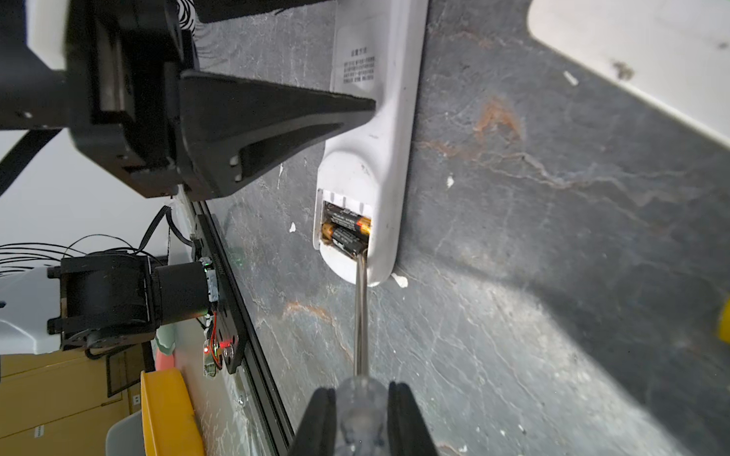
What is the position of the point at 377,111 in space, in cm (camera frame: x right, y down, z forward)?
(0.5, -4.9, 14.6)

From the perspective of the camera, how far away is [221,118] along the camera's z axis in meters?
0.099

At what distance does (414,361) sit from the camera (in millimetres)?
164

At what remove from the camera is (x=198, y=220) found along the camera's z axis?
442mm

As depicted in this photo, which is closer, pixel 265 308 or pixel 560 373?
pixel 560 373

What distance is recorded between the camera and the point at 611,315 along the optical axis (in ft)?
0.327

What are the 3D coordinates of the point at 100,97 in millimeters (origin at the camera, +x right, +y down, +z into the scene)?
(-77, -36, 94)

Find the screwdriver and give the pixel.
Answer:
[362, 329]

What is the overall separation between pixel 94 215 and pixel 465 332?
27.69 inches

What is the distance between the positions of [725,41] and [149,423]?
2.352 ft

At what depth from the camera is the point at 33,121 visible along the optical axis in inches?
4.35

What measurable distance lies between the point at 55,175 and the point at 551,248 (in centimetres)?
70.3

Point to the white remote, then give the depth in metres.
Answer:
(400,123), 0.143 metres

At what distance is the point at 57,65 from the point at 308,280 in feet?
0.576

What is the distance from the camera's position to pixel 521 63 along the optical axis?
113 mm

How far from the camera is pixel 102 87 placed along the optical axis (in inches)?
3.73

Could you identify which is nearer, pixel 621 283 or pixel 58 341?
pixel 621 283

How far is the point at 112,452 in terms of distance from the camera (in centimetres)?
103.5

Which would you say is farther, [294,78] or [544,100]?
[294,78]
